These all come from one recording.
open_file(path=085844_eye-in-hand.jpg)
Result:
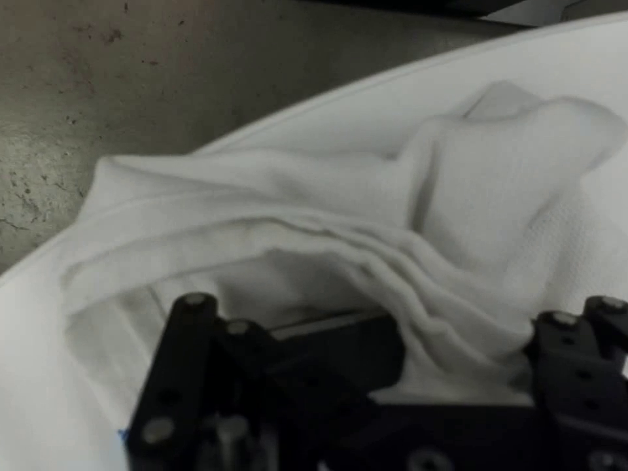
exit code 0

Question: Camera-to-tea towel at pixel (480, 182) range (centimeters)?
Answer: 14.1

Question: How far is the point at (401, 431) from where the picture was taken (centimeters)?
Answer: 7.8

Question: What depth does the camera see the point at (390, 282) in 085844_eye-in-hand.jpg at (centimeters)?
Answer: 13.6

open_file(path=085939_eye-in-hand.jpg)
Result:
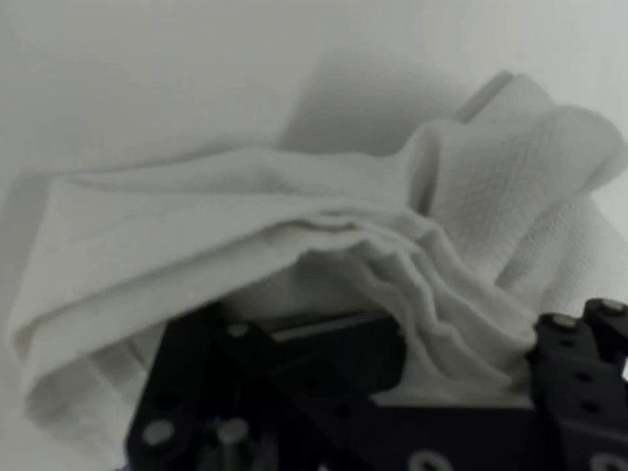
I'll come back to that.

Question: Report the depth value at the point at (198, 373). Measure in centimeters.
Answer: 10.3

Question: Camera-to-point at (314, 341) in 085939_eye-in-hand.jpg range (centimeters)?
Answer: 12.7

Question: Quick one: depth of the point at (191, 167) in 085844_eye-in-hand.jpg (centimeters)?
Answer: 14.2

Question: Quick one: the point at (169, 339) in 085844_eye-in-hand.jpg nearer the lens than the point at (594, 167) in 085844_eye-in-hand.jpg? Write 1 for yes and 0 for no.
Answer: 1

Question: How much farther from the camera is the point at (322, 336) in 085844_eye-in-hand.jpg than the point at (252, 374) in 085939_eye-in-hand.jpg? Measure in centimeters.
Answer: 2.8

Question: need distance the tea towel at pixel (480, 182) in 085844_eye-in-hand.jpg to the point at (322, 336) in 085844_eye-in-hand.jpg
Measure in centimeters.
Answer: 6.4

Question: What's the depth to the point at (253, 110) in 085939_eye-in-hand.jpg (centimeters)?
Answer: 12.8

